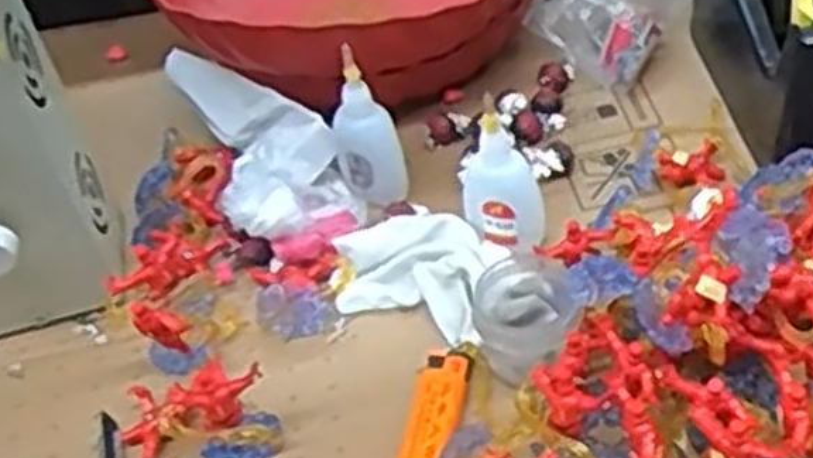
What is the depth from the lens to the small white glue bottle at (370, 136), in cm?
65.3
